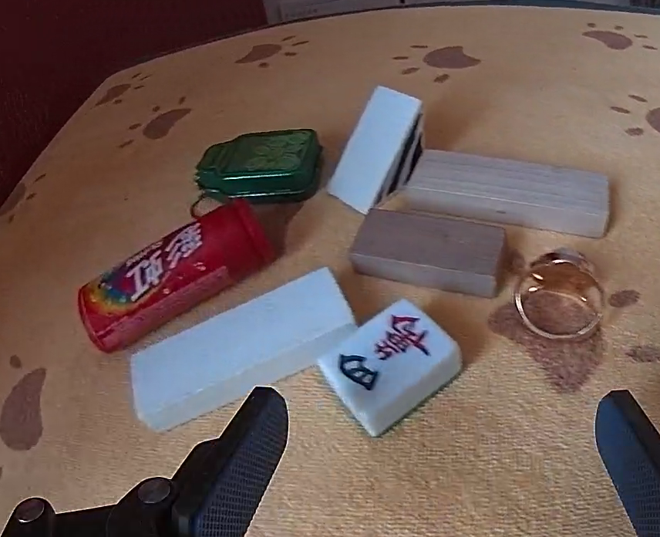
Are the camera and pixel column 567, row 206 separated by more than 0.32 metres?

No

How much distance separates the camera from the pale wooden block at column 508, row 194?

I'd say 0.191 metres.

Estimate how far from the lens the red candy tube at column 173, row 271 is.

Estimated at 0.190 metres.

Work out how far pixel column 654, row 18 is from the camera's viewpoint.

Depth: 0.335 metres.

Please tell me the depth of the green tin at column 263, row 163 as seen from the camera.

Roughly 0.234 metres from the viewpoint.

